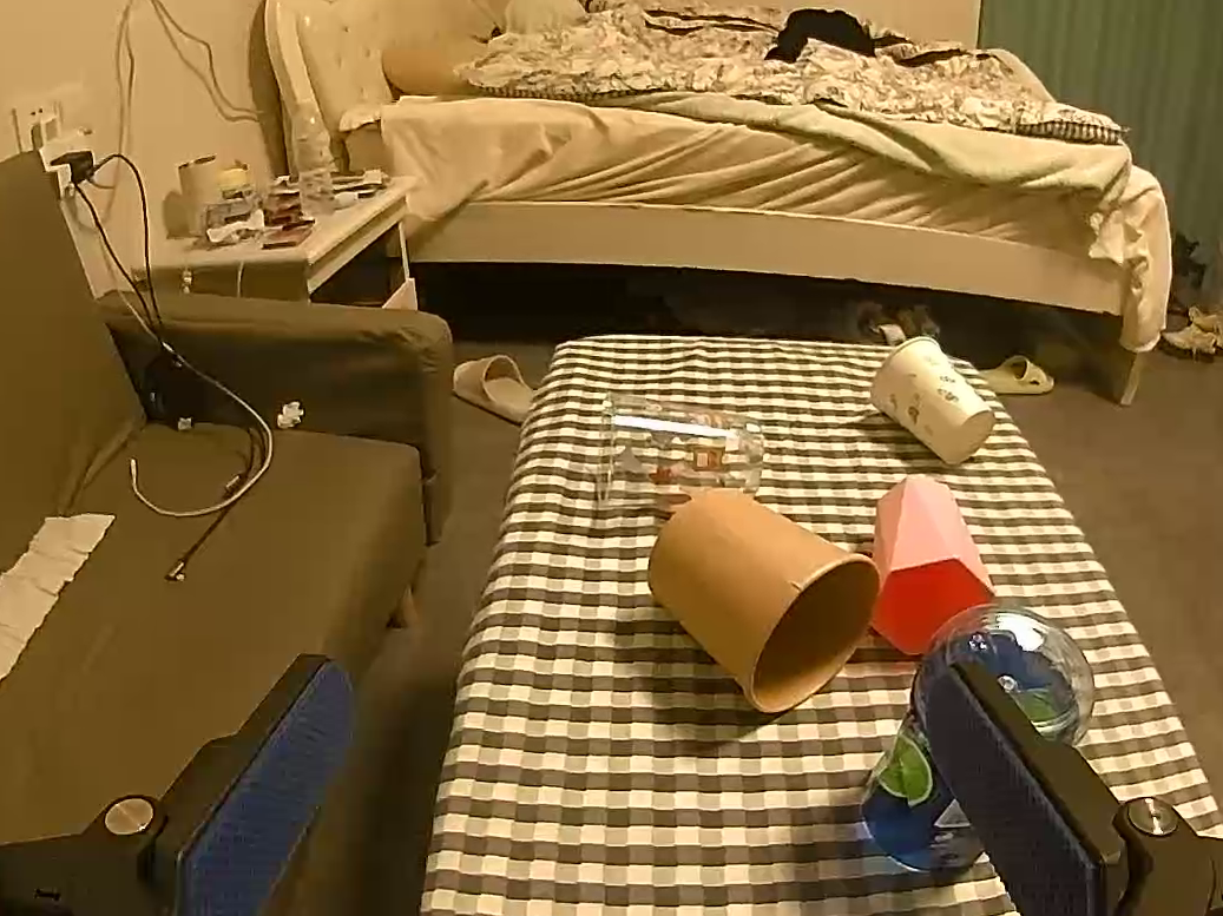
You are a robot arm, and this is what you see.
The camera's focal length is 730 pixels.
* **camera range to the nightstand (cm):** 101.6
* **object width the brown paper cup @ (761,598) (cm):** 7.5
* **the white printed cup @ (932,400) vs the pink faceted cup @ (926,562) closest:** pink faceted cup
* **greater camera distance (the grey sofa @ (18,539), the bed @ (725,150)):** bed
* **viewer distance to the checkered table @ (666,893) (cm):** 26.2
